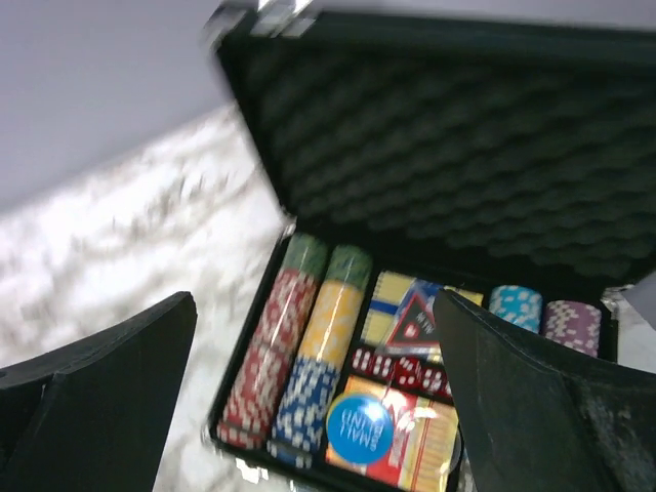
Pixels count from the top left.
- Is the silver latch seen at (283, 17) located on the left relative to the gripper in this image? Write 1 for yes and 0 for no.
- 1
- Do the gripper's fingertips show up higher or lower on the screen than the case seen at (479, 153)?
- The gripper's fingertips are lower in the shot.
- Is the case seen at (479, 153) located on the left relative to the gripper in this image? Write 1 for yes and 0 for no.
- 0
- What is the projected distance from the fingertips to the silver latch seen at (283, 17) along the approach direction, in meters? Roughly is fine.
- About 0.14 m, forward only.
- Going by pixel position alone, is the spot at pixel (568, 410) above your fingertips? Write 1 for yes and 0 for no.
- 0.
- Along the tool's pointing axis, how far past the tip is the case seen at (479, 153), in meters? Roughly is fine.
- 0.12 m more.
